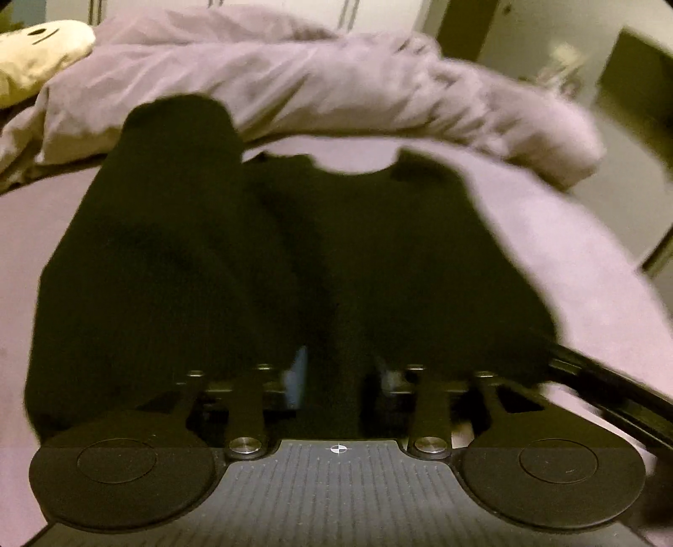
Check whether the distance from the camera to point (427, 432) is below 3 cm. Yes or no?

No

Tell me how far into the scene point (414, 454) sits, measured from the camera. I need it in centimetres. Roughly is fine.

6 cm

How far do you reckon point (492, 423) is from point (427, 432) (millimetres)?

17 mm

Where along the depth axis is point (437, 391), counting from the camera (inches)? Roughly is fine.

3 in

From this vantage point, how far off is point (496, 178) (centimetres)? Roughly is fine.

47 cm

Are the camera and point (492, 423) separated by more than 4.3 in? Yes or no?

No

